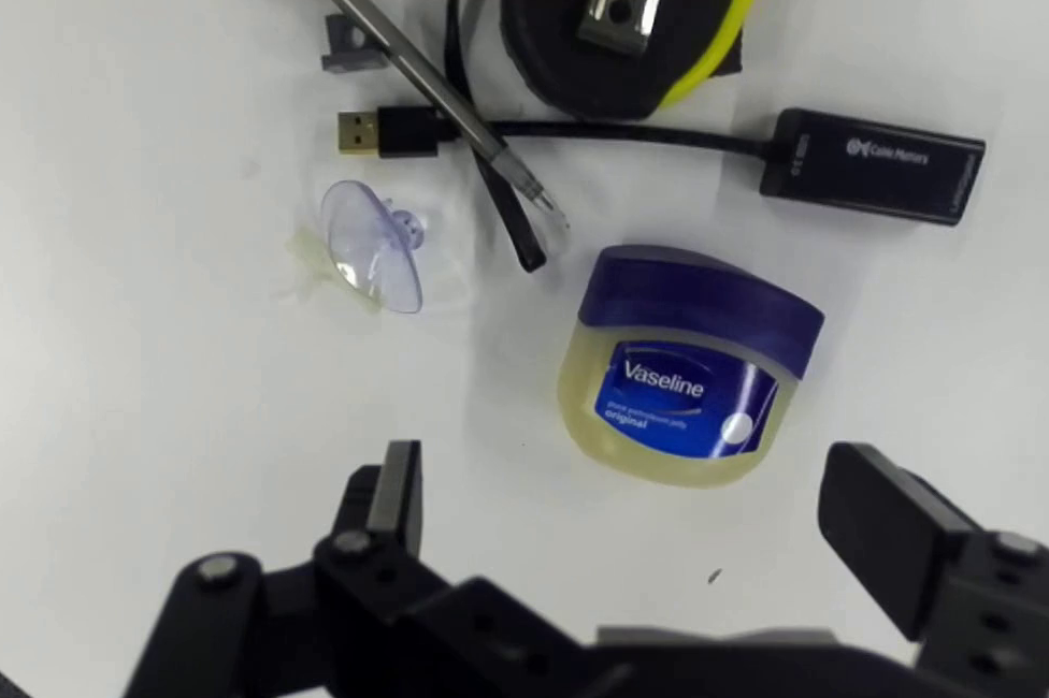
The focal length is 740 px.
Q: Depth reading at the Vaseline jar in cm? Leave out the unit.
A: 21.2
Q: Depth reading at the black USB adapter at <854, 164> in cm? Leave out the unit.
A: 22.7
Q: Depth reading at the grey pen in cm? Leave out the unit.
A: 21.6
